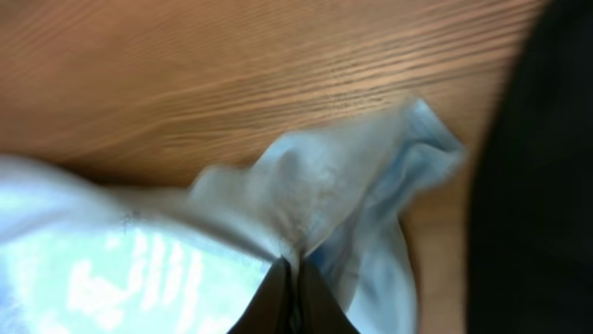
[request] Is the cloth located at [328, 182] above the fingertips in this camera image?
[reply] Yes.
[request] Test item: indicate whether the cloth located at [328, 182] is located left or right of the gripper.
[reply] Right.
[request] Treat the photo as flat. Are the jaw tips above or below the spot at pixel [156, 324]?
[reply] Above.
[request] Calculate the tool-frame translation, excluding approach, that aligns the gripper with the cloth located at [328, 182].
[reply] Right by 2.3 cm / down by 2.5 cm.
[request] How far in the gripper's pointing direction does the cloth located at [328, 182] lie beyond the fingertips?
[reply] Approx. 11.1 cm.
